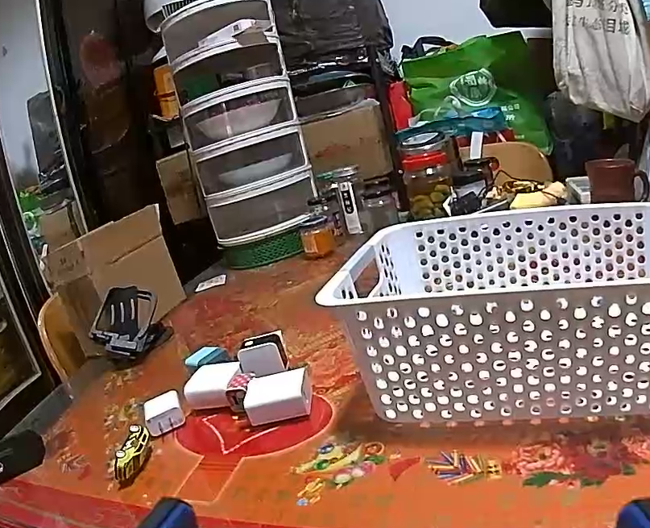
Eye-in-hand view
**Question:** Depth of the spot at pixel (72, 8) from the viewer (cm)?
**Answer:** 123.4 centimeters

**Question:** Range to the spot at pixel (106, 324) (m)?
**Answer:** 0.755 meters

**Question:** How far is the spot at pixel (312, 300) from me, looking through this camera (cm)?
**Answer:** 76.1 centimeters

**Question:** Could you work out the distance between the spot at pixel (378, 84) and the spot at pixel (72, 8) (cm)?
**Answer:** 98.7 centimeters

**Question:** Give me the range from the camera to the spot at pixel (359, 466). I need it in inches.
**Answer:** 14.4 inches

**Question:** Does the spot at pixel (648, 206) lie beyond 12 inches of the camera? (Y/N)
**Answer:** Y

